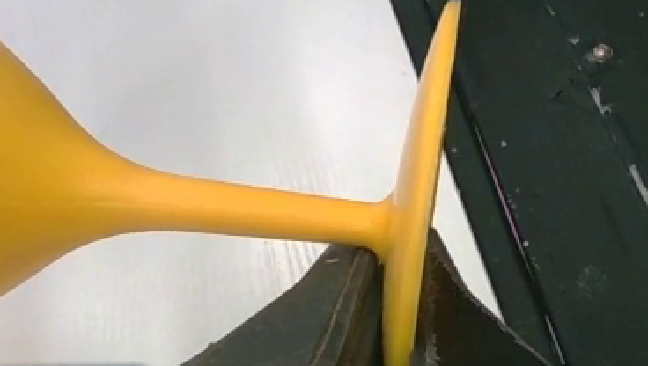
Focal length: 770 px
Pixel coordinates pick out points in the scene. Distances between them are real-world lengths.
Judging from the image, how far is the spot at pixel <58, 118> from the spot at pixel <617, 213>? Tell me briefly.
Answer:
Somewhere around 28.5cm.
Please compute the straight-line distance between the spot at pixel <175, 254> and the spot at pixel <282, 157>. Tell me briefly.
Answer:
The distance is about 7.4cm.
Which has more distance from the camera: the spot at pixel <282, 157> or the spot at pixel <58, 118>? Tell me briefly.
Answer:
The spot at pixel <282, 157>.
In three-dimensional space, how far apart are the spot at pixel <268, 259> and the spot at pixel <224, 291>? Tell me briefly.
Answer:
My estimate is 2.6cm.
